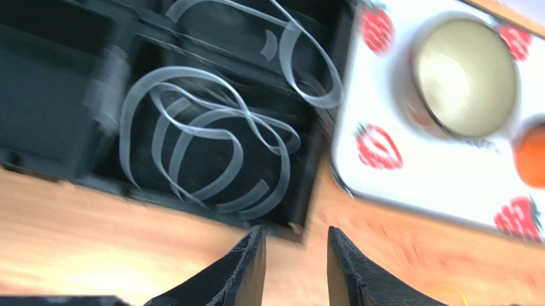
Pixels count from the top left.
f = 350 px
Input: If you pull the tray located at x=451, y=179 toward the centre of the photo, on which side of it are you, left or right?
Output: Left
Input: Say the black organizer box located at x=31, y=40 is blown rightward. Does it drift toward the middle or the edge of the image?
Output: The middle
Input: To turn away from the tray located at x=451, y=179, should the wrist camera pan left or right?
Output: Left
